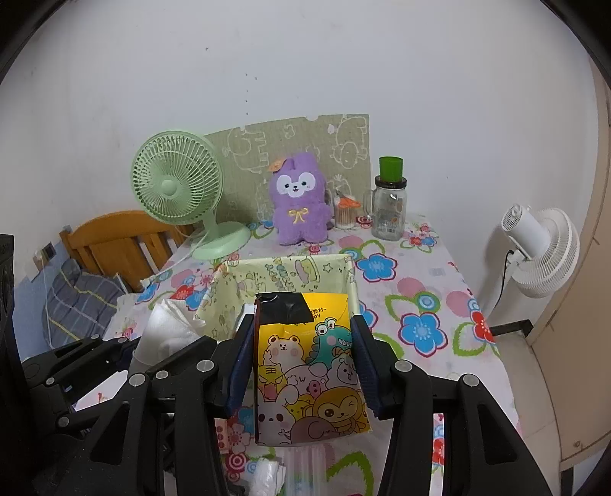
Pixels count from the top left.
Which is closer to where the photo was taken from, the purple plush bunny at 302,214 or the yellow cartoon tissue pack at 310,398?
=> the yellow cartoon tissue pack
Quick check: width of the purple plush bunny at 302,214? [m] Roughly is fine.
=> about 0.12 m
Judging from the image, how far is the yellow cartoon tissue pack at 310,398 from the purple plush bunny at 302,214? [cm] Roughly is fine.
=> about 46 cm
